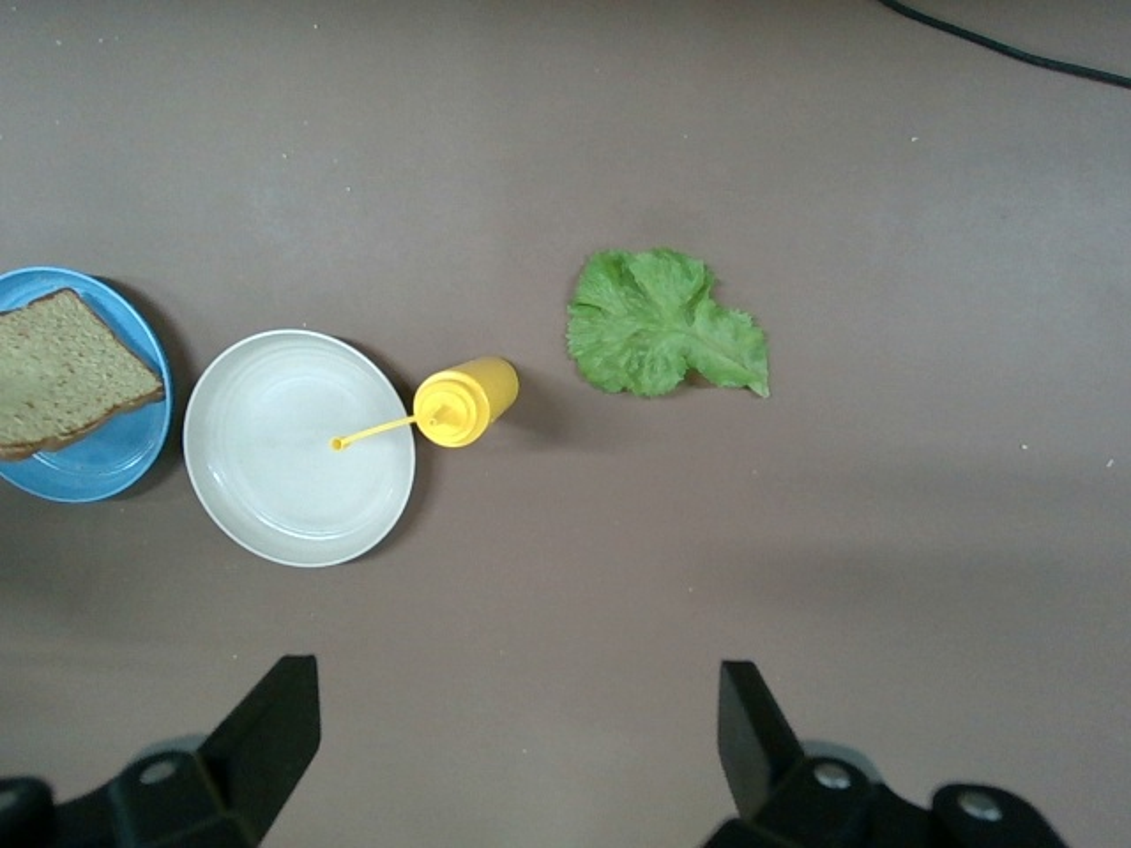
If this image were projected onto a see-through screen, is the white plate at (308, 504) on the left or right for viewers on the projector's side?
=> left
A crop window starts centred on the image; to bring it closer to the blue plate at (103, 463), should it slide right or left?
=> left
